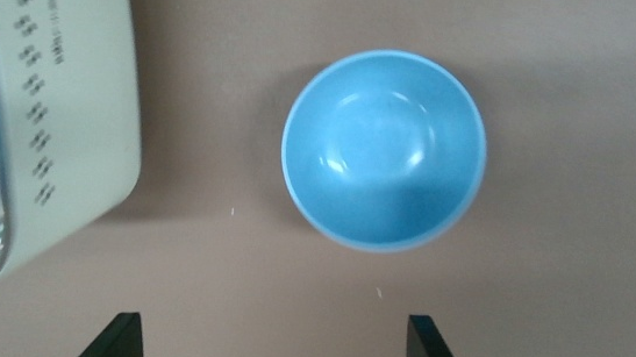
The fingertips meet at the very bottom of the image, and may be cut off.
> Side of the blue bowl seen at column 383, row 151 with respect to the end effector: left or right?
Right.
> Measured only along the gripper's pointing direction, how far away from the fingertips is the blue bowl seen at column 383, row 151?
18.0 centimetres.
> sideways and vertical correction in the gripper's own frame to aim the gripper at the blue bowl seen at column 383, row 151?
Right 7.0 centimetres, up 6.1 centimetres.
